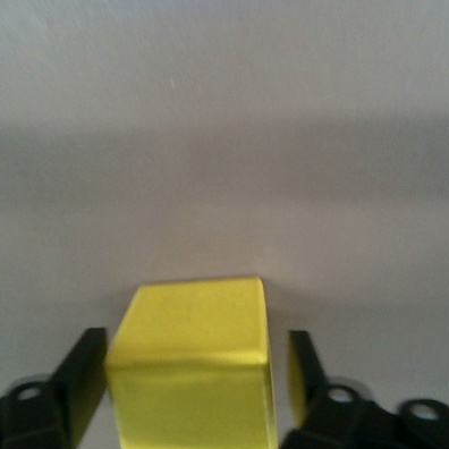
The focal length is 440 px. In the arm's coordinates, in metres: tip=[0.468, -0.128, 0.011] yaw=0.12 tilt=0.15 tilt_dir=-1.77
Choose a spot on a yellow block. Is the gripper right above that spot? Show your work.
Yellow block: pixel (187, 359)
Spot straight below the gripper: (200, 351)
Offset right in the picture ≈ 0.000 m
Offset up in the picture ≈ 0.017 m
Picture right, in the arm's axes = (cos(yaw), sin(yaw)) = (cos(0.12), sin(0.12)) = (0.993, 0.120)
Picture up, in the arm's axes = (-sin(yaw), cos(yaw)) = (-0.120, 0.993)
Move = offset right × picture right + offset up × picture up = 0.000 × (0.993, 0.120) + 0.017 × (-0.120, 0.993) = (-0.002, 0.017) m
New position = tip + move = (0.468, -0.128) + (-0.002, 0.017) = (0.466, -0.111) m
Length of the move = √((-0.002)² + 0.017²) = 0.017 m
Lined up (within 0.02 m)? 0.017 < 0.02, so yes
